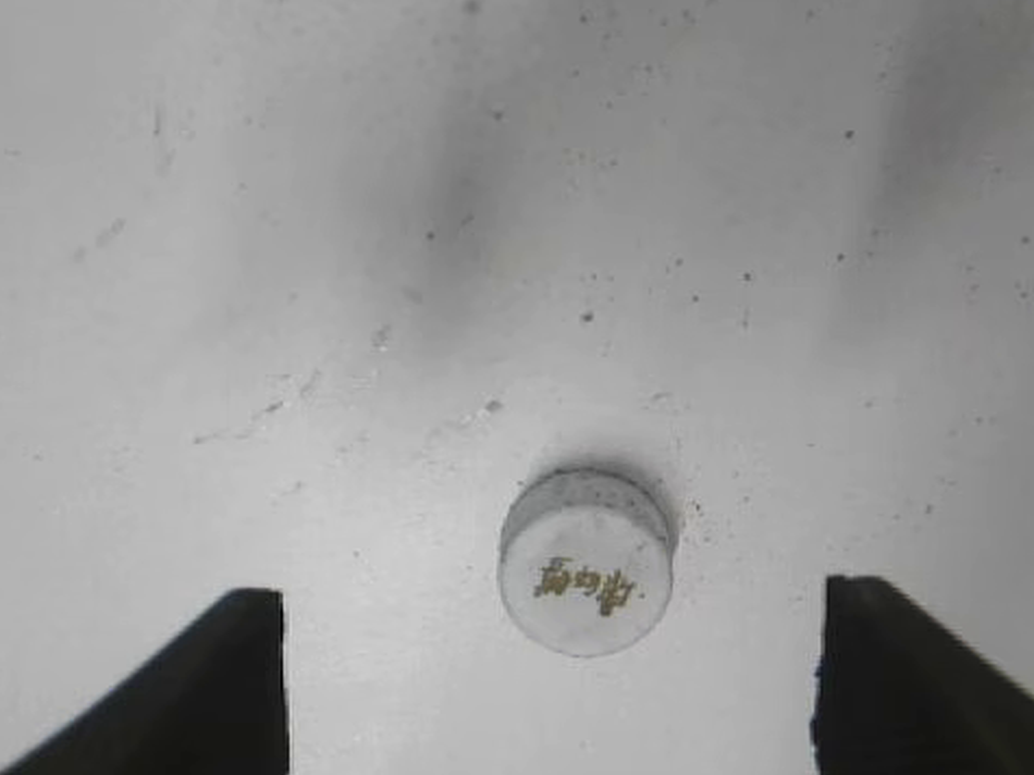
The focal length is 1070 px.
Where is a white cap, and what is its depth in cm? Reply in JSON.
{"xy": [588, 543], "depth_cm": 16.4}
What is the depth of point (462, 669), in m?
0.19
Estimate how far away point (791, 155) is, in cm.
15.2
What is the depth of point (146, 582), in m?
0.19
